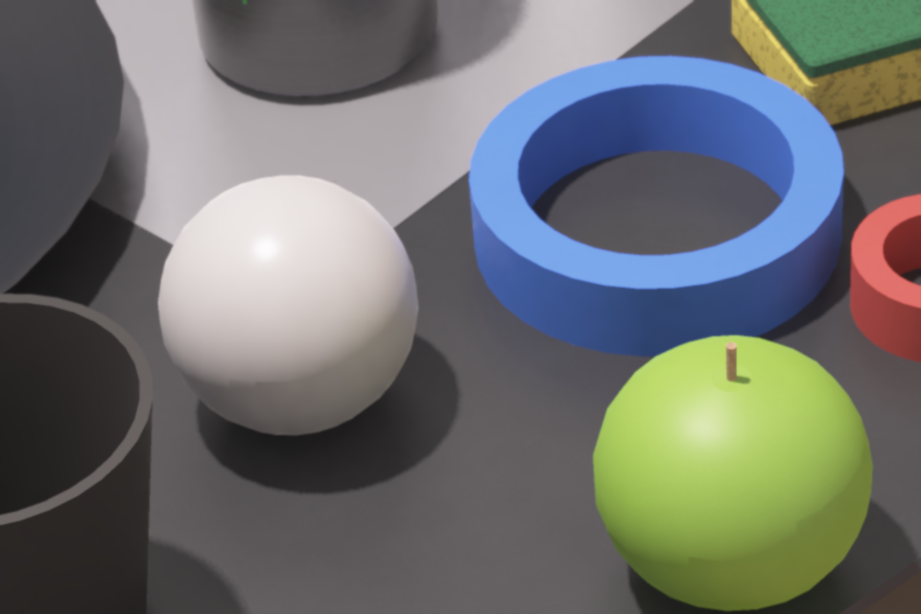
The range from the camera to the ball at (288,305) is 722 millimeters.
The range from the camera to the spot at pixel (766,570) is 677 millimeters.
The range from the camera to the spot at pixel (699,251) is 775 millimeters.
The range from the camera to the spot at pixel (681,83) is 831 millimeters.
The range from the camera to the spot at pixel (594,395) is 771 millimeters.
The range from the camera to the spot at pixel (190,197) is 845 millimeters.
